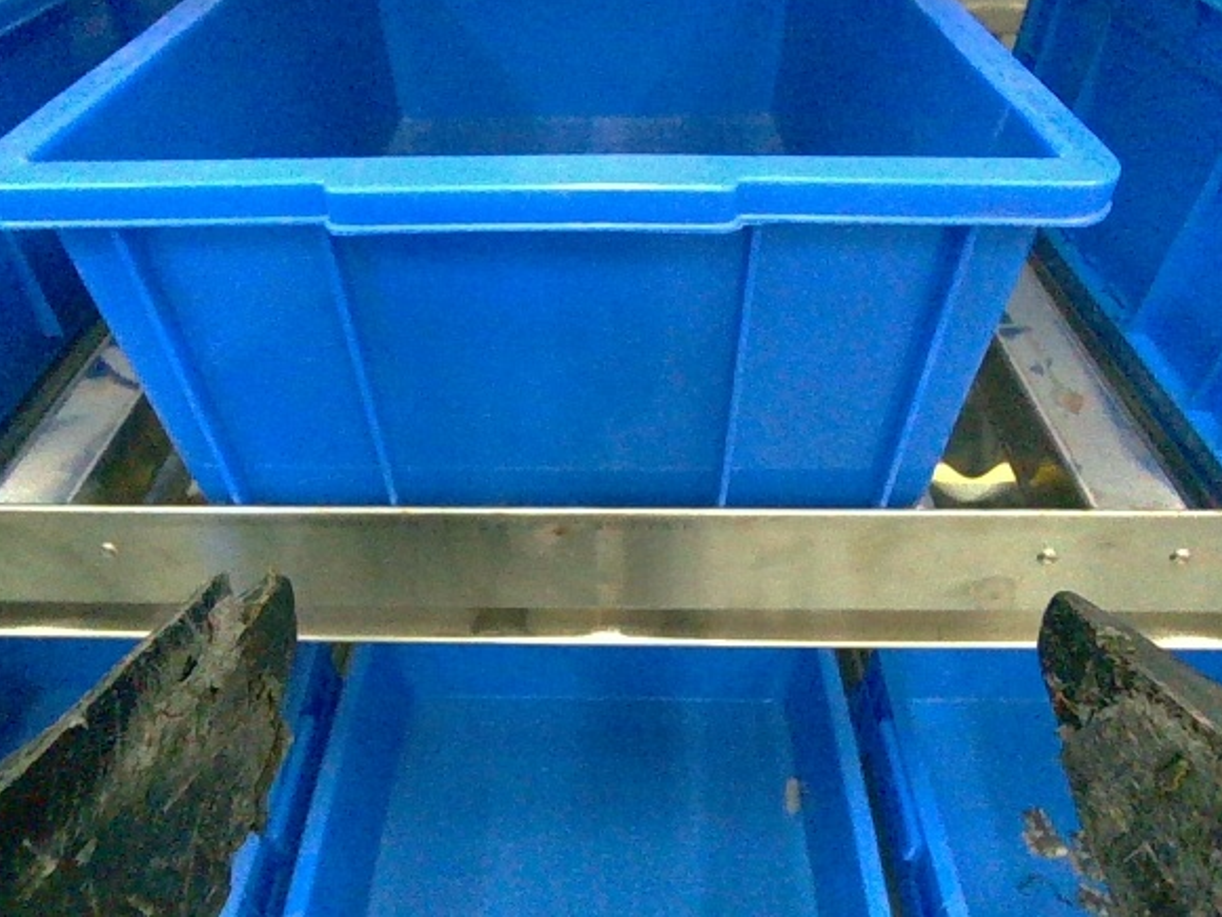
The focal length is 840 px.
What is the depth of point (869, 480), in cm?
34.0
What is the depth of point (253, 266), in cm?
27.6
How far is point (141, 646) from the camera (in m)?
0.08
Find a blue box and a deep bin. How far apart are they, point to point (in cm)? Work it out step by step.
Blue box: at (522, 781), depth ≈ 81.6 cm
Deep bin: at (518, 202), depth ≈ 24.4 cm
Gap in the image plane ≈ 41.8 cm
Depth gap = 81.6 - 24.4 = 57.2 cm
Straight-line distance = √(gap in the image plane² + depth gap²) = √(41.8² + 57.2²) = 70.8 cm
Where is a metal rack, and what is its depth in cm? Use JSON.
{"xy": [78, 533], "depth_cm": 32.2}
